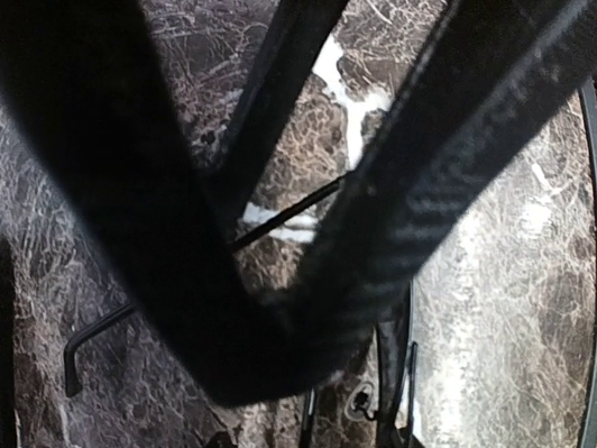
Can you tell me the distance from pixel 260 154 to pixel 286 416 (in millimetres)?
87

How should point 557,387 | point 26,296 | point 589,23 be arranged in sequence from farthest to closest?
point 26,296 > point 557,387 > point 589,23

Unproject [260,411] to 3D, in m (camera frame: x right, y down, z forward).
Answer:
(-0.013, 0.063, 0.119)

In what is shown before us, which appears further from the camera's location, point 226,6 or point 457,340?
point 226,6

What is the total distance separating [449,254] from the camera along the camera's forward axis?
0.12m

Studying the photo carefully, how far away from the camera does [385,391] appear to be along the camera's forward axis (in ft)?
0.38

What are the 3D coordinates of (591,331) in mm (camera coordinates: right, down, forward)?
(111, 39, 112)

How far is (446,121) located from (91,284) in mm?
143

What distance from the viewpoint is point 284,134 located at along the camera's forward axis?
5.46 inches

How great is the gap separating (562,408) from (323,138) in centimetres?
13.5

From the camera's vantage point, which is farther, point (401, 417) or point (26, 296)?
point (26, 296)

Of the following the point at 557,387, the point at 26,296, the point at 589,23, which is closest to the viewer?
the point at 589,23

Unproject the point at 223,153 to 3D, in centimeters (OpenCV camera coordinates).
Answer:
(-1.6, -1.5, 8.2)

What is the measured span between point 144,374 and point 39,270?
66 millimetres

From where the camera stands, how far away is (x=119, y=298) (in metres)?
0.13

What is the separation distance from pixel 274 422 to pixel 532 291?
0.10 meters

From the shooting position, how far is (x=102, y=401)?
0.12 meters

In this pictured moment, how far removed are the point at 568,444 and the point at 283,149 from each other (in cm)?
15.7

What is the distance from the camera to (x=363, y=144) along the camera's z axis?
13.5 centimetres

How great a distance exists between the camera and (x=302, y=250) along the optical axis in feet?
0.42

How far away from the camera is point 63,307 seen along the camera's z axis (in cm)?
13.4

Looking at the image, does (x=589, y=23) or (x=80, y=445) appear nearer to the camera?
(x=589, y=23)

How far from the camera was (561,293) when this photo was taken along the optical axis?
0.381 ft
